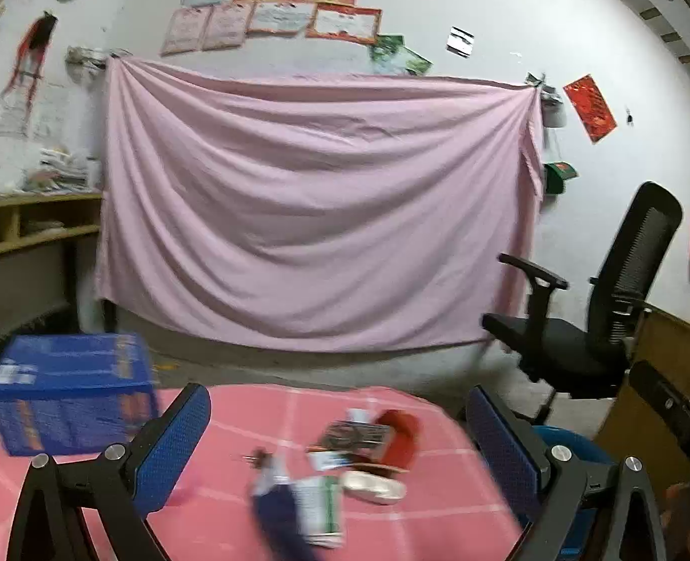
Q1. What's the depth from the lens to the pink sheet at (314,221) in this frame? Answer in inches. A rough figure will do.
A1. around 41 inches

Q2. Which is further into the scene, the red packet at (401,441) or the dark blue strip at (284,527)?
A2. the red packet

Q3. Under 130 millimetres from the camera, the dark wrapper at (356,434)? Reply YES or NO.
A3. NO

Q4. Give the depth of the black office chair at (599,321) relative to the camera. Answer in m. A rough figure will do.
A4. around 0.52 metres

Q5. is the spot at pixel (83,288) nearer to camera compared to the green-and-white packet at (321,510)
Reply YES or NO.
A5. NO

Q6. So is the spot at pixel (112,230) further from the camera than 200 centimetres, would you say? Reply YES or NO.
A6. NO

